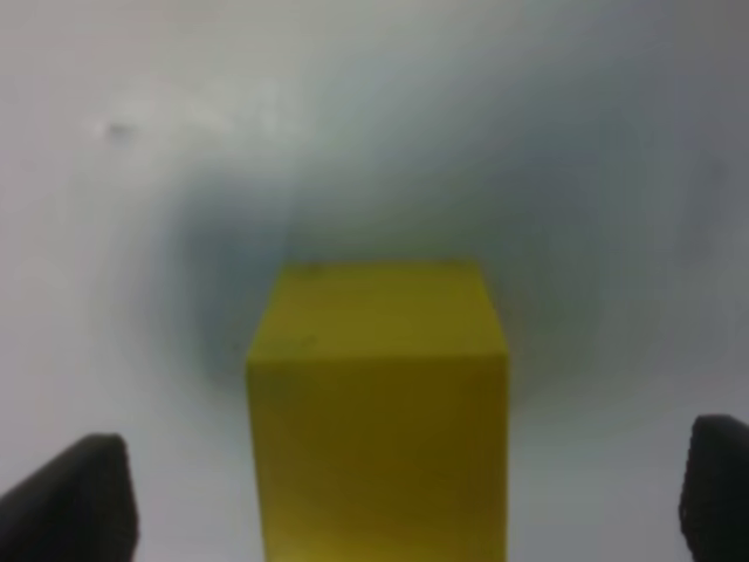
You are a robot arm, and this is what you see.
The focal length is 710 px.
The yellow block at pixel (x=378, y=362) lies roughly 3 cm from the fingertips.
